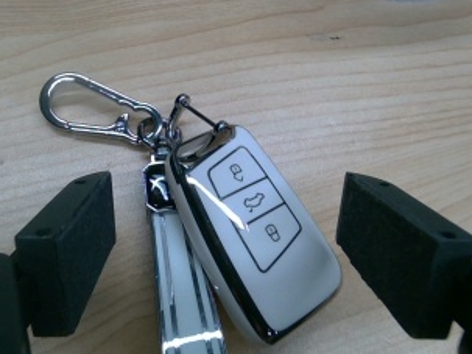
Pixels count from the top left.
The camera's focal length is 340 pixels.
1. The fob located at <259, 245>: how long?
Maybe 0.06 metres.
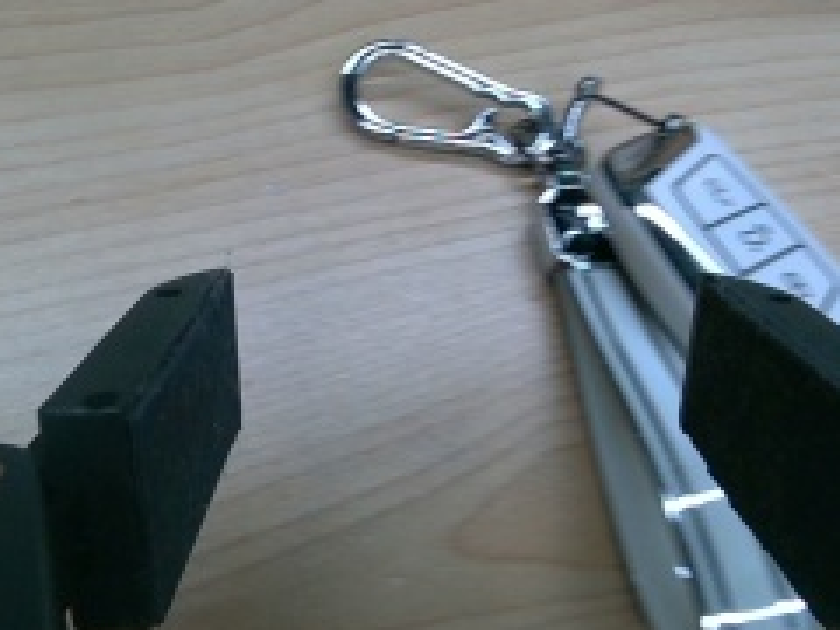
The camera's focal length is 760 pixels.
2. The silver carabiner: how long?
Maybe 0.05 metres.
